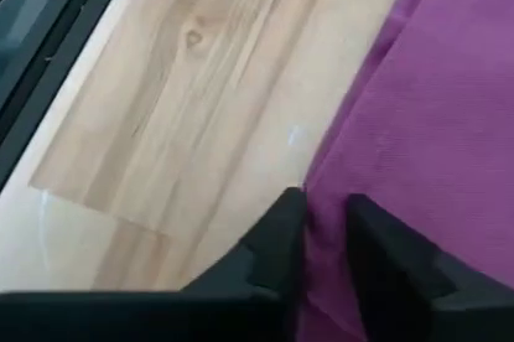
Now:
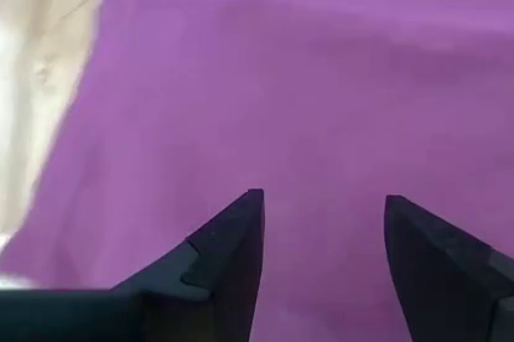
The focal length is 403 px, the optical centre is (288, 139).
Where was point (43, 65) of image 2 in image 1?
[194, 27]
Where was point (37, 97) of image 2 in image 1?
[180, 59]
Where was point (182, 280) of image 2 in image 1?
on the gripper
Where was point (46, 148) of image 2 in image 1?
[172, 122]
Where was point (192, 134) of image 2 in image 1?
[360, 164]
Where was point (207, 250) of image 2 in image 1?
on the gripper
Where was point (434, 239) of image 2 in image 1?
on the gripper
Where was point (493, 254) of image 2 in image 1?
on the gripper
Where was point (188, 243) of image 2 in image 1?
on the gripper
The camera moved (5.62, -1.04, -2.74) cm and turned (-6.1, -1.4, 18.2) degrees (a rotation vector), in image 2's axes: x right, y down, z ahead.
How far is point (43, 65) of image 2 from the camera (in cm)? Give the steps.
Same point in image 1: (194, 27)
Lens distortion: small
With the camera's turn undone = (194, 27) rotated by (6.1, 1.4, -18.2) degrees = (164, 16)
Disparity in x = 164 - 43 = 121 px
Pixels from centre = 164 - 288 = -124 px
Depth = (focal length * move right - pixels from centre * move ahead) / disparity = (403 * 5.62 - (-124) * (-2.74)) / 121 = (2264.86 - 339.76) / 121 = 1925.1 / 121 = 15.9 cm
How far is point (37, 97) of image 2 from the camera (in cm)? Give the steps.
Same point in image 1: (180, 59)
Lens distortion: small
With the camera's turn undone = (180, 59) rotated by (6.1, 1.4, -18.2) degrees = (161, 52)
Disparity in x = 161 - 37 = 124 px
Pixels from centre = 161 - 288 = -127 px
Depth = (focal length * move right - pixels from centre * move ahead) / disparity = (403 * 5.62 - (-127) * (-2.74)) / 124 = (2264.86 - 347.98) / 124 = 1916.88 / 124 = 15.5 cm
